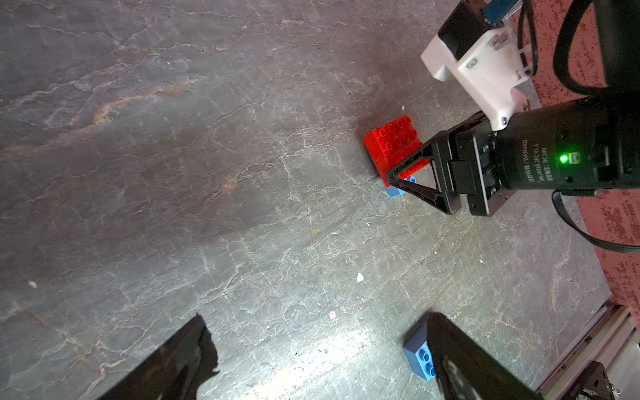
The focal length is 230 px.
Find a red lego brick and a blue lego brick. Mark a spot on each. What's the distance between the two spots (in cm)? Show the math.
Red lego brick: at (394, 135), depth ≈ 26.9 cm
Blue lego brick: at (416, 349), depth ≈ 24.7 cm
Difference across the image ≈ 22.6 cm
Depth difference = 26.9 − 24.7 = 2.2 cm
Total distance = √(difference across the image² + depth difference²) = √(22.6² + 2.2²) = 22.7 cm
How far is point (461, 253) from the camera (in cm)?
32.7
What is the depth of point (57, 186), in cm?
16.8
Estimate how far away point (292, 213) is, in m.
0.237
